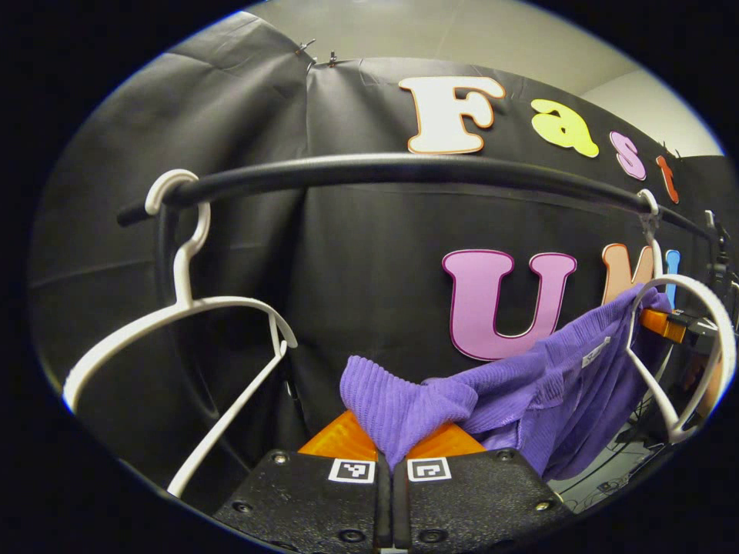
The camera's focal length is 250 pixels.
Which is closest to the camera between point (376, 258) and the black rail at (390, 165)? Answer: the black rail at (390, 165)
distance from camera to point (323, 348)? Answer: roughly 47.5 centimeters
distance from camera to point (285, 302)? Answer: roughly 45.7 centimeters
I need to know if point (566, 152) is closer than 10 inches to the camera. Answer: no
